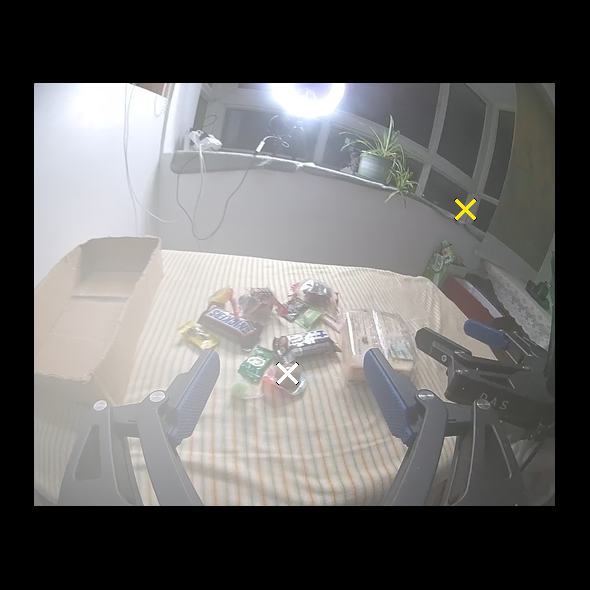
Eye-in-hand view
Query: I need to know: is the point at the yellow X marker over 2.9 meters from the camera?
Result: No
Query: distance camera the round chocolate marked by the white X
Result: 0.211 meters
